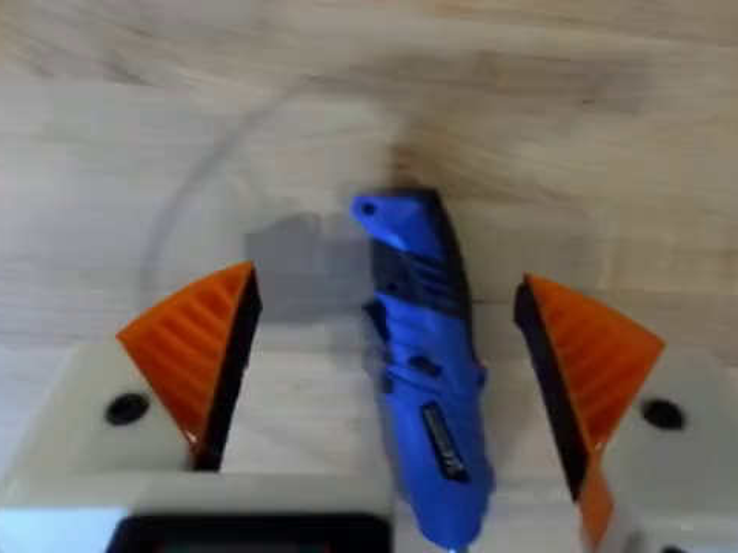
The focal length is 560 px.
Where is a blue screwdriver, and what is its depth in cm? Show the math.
Pixel: (420, 309)
Endpoints: (381, 378), (478, 360)
Span in pixels = √((478 - 381)² + (378 - 360)²) = 99 px
Real span ≈ 5.0 cm
Depth = focal length · real span / span in pixels = 560 · 5.0 / 99 = 28.3 cm
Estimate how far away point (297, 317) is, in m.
0.304
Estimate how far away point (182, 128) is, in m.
0.278
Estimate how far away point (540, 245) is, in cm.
31.1
